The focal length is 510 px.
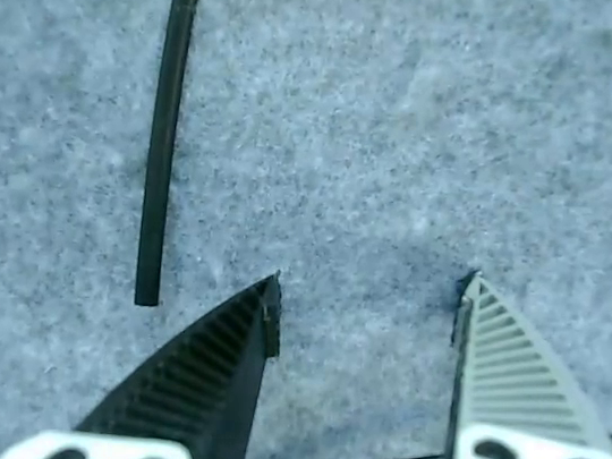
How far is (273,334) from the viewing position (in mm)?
123

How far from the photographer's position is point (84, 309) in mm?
141

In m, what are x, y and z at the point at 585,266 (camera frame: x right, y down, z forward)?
(0.068, 0.009, 0.125)

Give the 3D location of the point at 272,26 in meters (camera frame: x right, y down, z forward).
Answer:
(-0.008, -0.050, 0.125)

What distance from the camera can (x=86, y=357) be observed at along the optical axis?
0.472 feet

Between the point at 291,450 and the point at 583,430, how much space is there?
83 mm

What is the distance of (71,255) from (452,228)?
0.330 feet

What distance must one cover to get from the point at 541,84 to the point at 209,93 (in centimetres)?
8.0

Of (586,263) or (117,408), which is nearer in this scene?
(117,408)

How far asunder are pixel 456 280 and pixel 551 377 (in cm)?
4.1

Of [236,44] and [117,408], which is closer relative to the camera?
[117,408]

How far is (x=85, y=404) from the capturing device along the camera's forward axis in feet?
0.48

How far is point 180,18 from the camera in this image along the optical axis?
12.5cm

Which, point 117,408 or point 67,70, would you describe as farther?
point 67,70

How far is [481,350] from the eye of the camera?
0.322 feet

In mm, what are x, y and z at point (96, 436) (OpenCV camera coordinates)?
(-31, 31, 78)

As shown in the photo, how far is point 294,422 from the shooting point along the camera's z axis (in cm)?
14.1

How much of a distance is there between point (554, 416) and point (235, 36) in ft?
0.35

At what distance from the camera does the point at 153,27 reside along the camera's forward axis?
4.98 inches

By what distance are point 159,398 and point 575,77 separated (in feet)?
0.37

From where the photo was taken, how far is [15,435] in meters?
0.15
